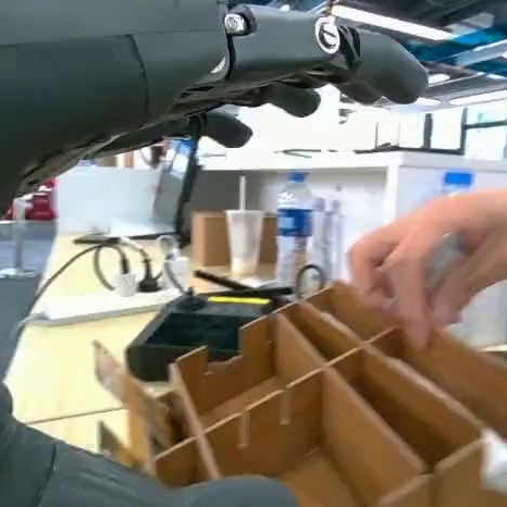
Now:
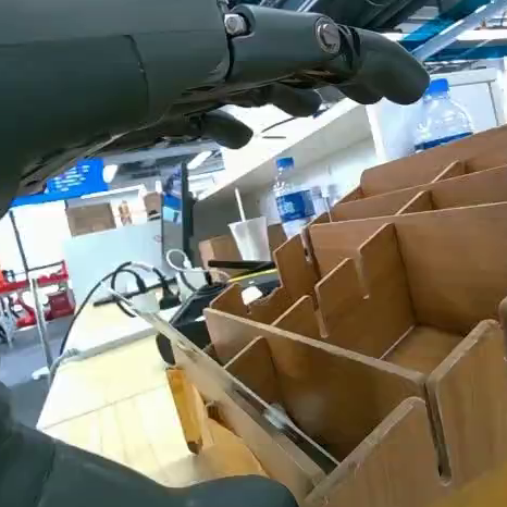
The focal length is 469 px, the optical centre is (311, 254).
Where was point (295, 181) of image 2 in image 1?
[301, 194]
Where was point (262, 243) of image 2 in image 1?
[254, 240]
